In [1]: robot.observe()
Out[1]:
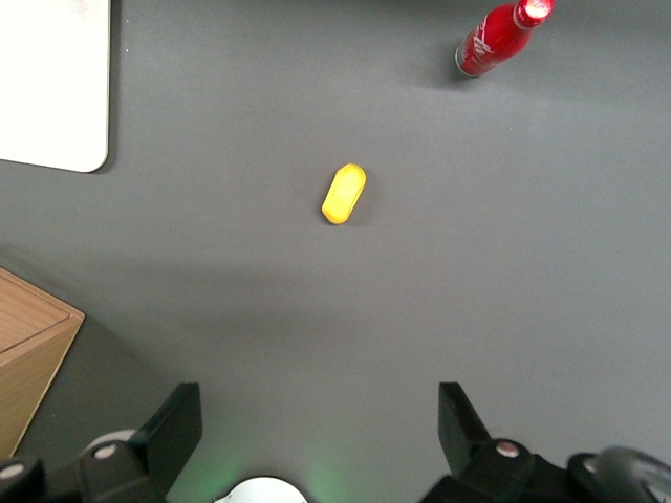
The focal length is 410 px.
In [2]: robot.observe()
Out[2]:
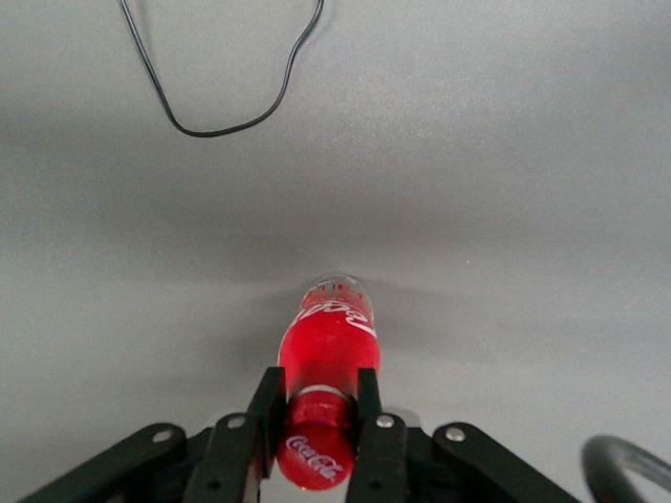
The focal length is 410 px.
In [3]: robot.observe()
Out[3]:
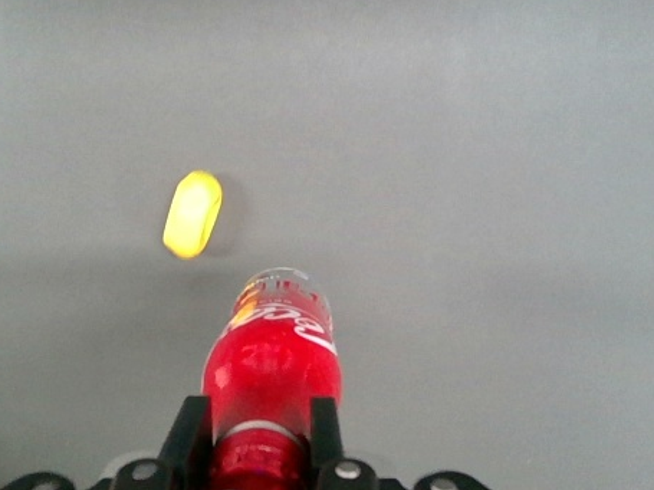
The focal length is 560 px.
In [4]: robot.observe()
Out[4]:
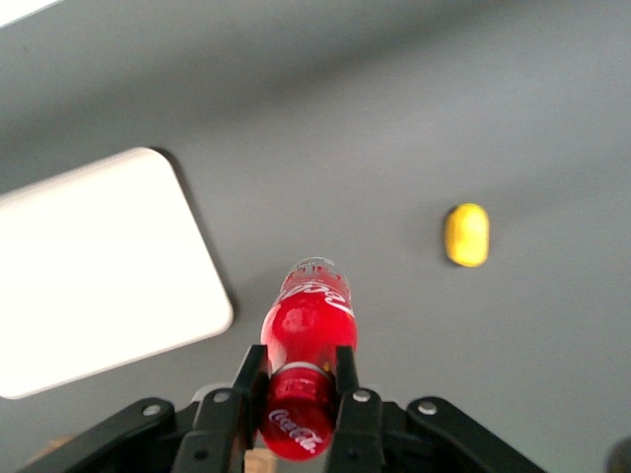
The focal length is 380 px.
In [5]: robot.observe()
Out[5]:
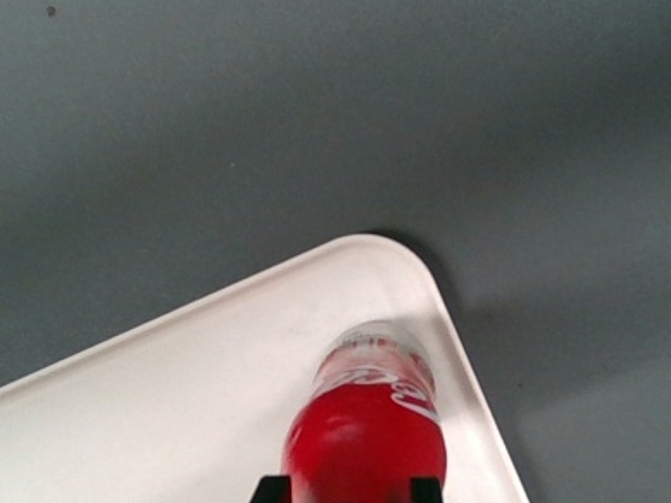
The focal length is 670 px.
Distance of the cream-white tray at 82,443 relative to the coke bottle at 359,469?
Around 0.209 m.

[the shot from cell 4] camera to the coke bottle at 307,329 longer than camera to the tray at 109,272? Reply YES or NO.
NO

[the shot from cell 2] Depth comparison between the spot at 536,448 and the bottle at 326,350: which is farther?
I think the spot at 536,448.

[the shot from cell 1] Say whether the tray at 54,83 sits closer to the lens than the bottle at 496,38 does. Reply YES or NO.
NO

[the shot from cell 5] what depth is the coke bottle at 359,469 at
It's 0.162 m away.

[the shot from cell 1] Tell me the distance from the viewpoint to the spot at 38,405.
Estimated at 0.638 m.

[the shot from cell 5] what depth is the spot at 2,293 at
Roughly 0.325 m from the viewpoint.

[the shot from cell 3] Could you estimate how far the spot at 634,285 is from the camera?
0.594 m.

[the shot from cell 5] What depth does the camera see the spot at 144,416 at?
The depth is 0.319 m.

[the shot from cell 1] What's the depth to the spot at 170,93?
Around 0.540 m.

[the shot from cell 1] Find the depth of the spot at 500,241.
I'd estimate 0.583 m.

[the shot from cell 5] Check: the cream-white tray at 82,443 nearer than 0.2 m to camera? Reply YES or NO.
NO

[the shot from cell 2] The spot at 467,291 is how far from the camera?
Looks like 0.303 m.

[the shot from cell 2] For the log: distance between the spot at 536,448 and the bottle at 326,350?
Close to 0.247 m.

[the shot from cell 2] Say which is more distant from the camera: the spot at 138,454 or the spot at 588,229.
The spot at 588,229 is the farther one.

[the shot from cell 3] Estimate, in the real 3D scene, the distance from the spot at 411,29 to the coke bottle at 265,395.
roughly 0.440 m

